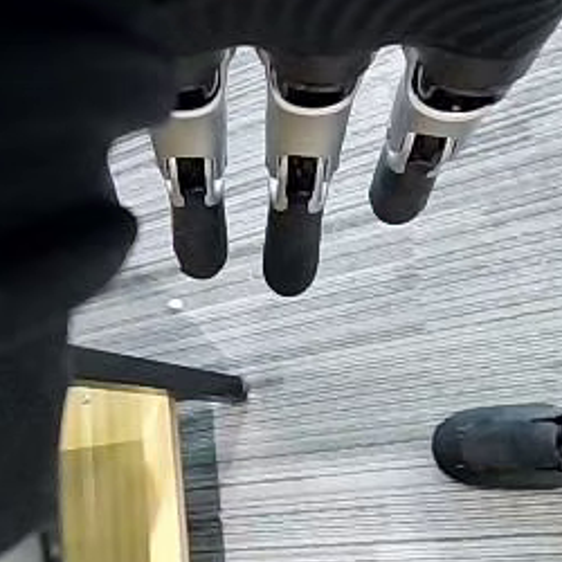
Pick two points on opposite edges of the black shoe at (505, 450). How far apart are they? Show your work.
Real size: about 6.4 cm
Edges: (505, 405), (505, 488)
Apparent size = 488 - 405 = 83 px
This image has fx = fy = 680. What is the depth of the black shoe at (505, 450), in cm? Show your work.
Depth = focal length * real size / apparent size = 680 * 6.4 / 83 = 52.4 cm
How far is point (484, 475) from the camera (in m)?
0.529
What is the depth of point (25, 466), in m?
0.061
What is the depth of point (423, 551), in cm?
55.8
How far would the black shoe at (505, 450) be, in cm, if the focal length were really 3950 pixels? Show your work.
Depth = focal length * real size / apparent size = 3950 * 6.4 / 83 = 304.6 cm
